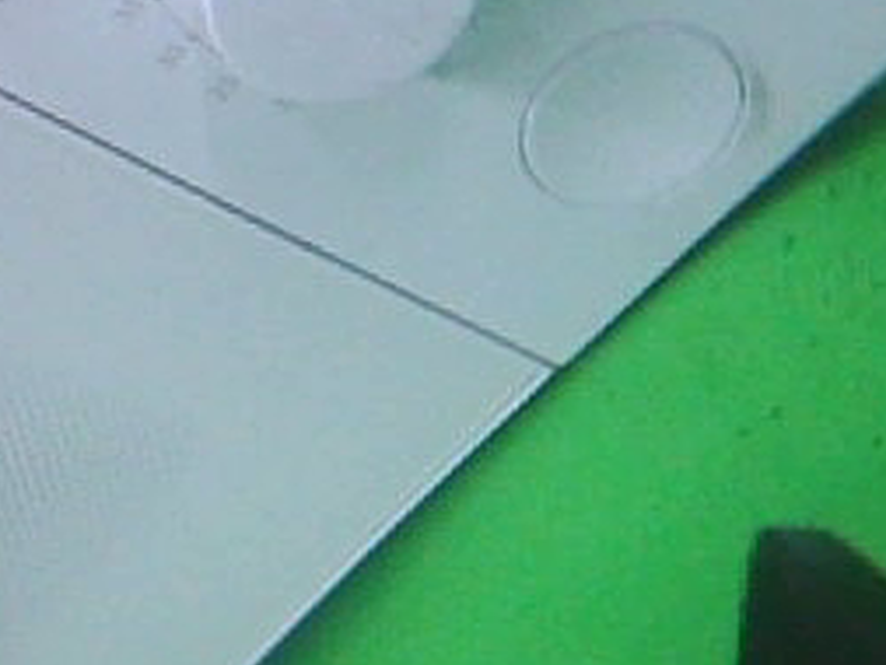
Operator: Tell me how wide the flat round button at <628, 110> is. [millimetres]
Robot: approx. 34 mm
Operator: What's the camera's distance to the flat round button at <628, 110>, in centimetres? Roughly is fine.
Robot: approx. 26 cm
